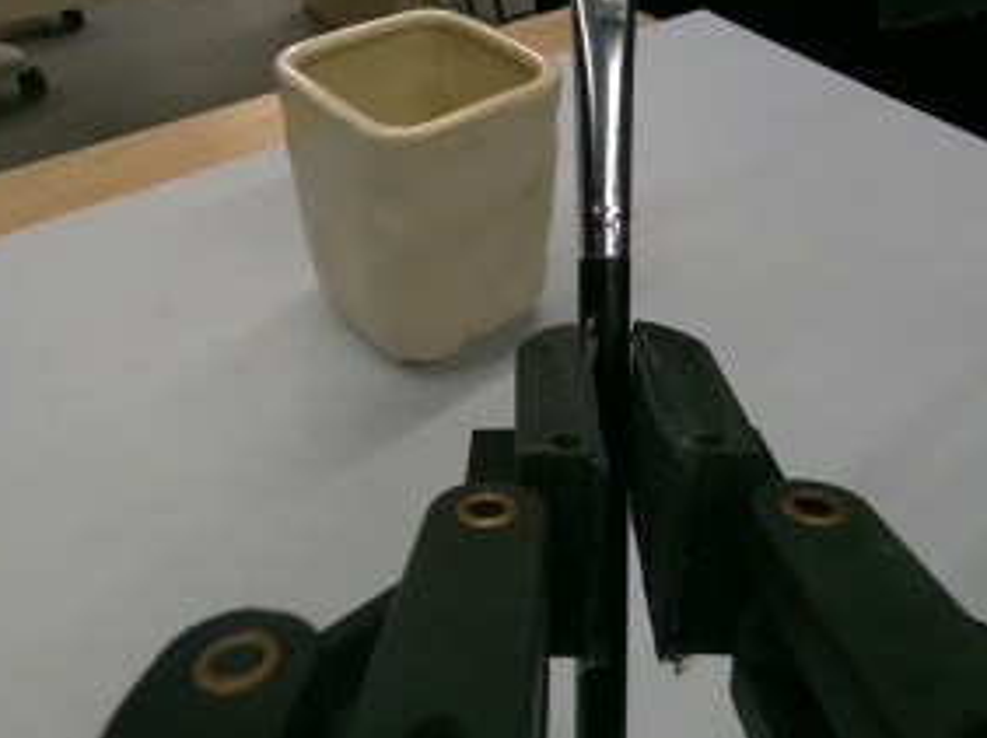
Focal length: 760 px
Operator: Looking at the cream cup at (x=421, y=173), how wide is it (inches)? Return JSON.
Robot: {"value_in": 3.7}
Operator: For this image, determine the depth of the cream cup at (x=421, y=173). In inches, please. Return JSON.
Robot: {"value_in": 9.4}
